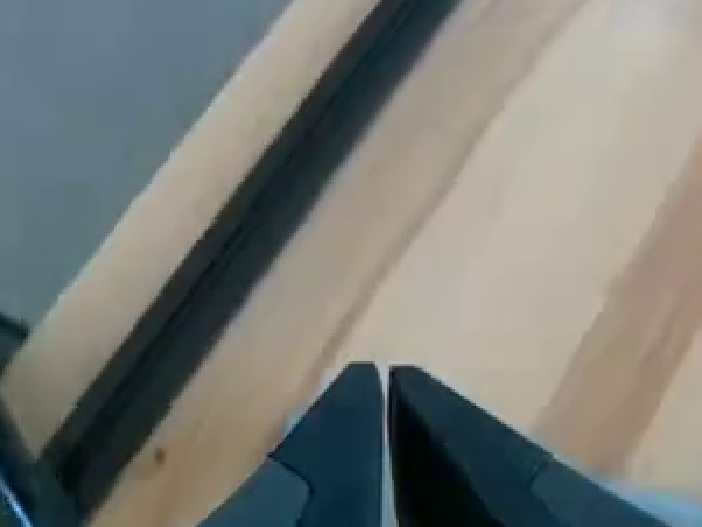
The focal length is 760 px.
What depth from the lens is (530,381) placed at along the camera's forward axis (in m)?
0.241

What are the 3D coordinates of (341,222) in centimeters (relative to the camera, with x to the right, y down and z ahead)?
(-0.3, -1.3, 23.9)

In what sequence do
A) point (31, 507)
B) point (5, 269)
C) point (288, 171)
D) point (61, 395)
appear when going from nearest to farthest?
point (31, 507) < point (61, 395) < point (288, 171) < point (5, 269)

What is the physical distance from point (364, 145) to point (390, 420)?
0.163m

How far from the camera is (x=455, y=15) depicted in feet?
0.861

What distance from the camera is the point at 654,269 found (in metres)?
0.257

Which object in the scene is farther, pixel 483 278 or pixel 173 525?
pixel 483 278

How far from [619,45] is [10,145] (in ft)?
2.823

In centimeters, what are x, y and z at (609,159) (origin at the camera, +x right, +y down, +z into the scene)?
(8.9, -3.6, 26.3)

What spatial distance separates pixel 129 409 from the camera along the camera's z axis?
0.671 ft

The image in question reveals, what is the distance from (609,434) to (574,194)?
0.261ft

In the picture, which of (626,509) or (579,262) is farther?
(579,262)

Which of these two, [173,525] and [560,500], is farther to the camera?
[173,525]

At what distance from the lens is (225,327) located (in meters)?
0.226

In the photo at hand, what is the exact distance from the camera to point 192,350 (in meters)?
0.217

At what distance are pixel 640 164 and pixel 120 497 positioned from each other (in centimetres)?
20.1

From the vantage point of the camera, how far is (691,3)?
283mm

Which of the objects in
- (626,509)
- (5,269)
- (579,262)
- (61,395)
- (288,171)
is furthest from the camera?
(5,269)

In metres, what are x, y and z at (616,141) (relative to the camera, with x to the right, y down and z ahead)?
(0.092, -0.042, 0.265)

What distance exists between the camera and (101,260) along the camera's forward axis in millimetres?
215

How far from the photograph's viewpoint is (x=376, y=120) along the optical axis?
249 mm

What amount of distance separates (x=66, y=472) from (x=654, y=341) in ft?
0.610

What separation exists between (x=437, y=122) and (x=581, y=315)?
7.9 cm
